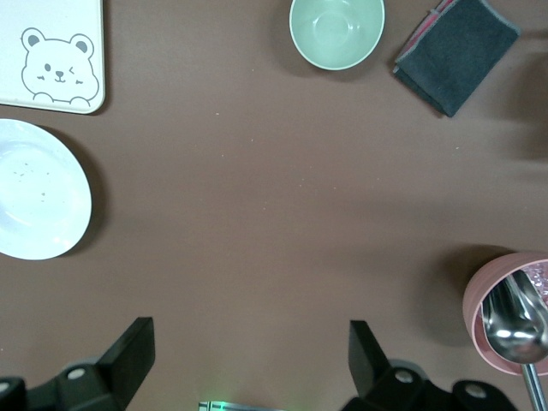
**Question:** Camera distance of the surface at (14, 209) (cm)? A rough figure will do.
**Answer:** 55 cm

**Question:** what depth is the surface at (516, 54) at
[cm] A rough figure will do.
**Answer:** 47 cm

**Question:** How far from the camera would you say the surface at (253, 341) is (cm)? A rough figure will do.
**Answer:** 61 cm

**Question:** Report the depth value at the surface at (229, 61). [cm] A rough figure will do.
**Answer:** 48 cm

